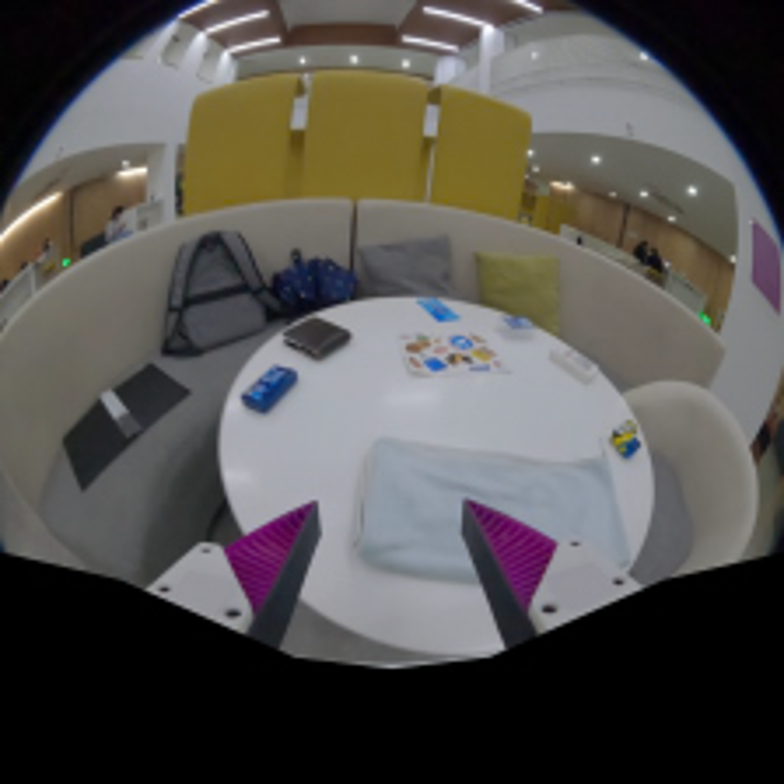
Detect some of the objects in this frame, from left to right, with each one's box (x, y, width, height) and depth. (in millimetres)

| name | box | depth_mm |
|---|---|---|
| gray backpack | [164, 231, 116, 126] | 962 |
| blue packet | [242, 364, 56, 49] | 479 |
| black wallet | [284, 318, 66, 42] | 590 |
| gray pillow | [357, 234, 98, 64] | 1241 |
| light blue towel | [357, 438, 273, 143] | 332 |
| sticker sheet | [399, 332, 109, 46] | 614 |
| blue packet | [416, 298, 42, 24] | 798 |
| yellow green pillow | [476, 252, 84, 84] | 1251 |
| white box | [550, 350, 48, 32] | 625 |
| yellow and blue packet | [609, 420, 31, 38] | 437 |

